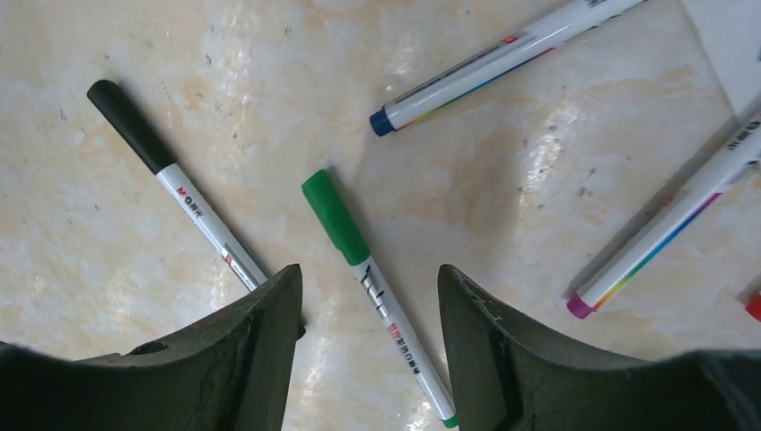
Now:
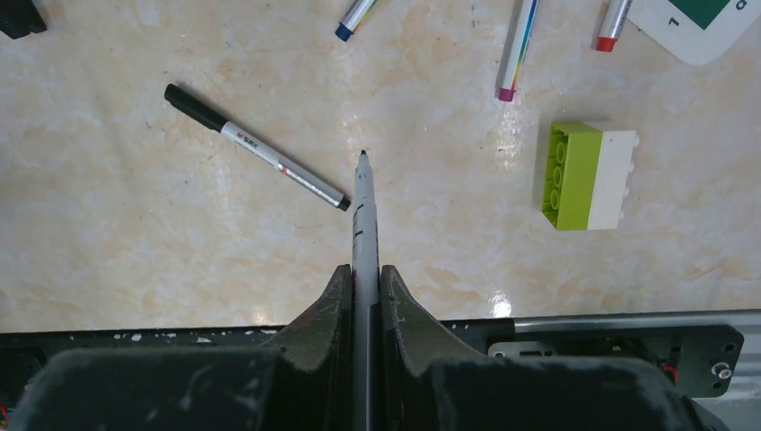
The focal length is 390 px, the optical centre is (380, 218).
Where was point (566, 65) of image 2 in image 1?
[687, 303]
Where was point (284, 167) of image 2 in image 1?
[229, 255]
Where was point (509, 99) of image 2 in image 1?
[581, 316]
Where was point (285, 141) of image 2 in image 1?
[246, 220]
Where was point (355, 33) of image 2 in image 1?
[401, 131]
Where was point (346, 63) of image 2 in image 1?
[371, 161]
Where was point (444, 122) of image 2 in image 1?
hidden
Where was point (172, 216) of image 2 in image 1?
[67, 238]
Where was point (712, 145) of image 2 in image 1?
out of view
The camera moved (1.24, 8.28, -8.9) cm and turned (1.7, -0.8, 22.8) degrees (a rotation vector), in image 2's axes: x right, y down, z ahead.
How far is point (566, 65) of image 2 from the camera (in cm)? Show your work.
Same point in image 1: (687, 303)
Lens distortion: small
With the camera's turn undone = (687, 303) rotated by (-1.7, 0.8, -22.8) degrees = (708, 187)
Shift in x = 708 − 566 = 142 px
Pixels from centre = 708 − 380 = 328 px
Depth = (focal length × move right − pixels from centre × move ahead) ÷ shift = (390 × 1.24 − 328 × (-8.9)) ÷ 142 = (483.6 − (-2919.2)) ÷ 142 = 3402.8 ÷ 142 = 24.0 cm
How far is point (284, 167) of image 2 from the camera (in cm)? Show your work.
Same point in image 1: (229, 255)
Lens distortion: small
With the camera's turn undone = (229, 255) rotated by (-1.7, 0.8, -22.8) degrees = (263, 321)
Shift in y = 321 − 167 = 154 px
Pixels from centre = 321 − 218 = 103 px
Depth = (focal length × move down − pixels from centre × move ahead) ÷ shift = (390 × 8.28 − 103 × (-8.9)) ÷ 154 = (3229.2 − (-916.7)) ÷ 154 = 4145.9 ÷ 154 = 26.9 cm
